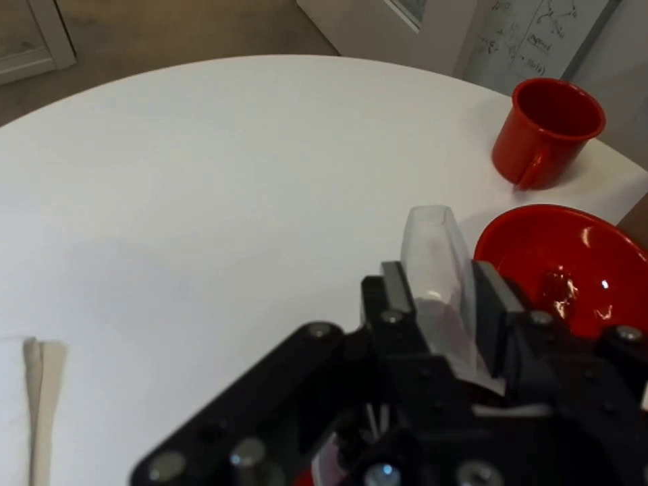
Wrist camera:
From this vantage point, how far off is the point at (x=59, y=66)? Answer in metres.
Its depth is about 1.652 metres.
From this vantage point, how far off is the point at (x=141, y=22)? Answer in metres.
Its depth is about 1.830 metres.
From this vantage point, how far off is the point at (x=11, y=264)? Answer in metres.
Its depth is about 0.433 metres.
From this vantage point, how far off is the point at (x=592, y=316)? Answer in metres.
Its depth is about 0.406 metres.
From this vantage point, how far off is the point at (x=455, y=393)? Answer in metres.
Its depth is about 0.092 metres.
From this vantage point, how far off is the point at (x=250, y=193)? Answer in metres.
Its depth is about 0.493 metres.
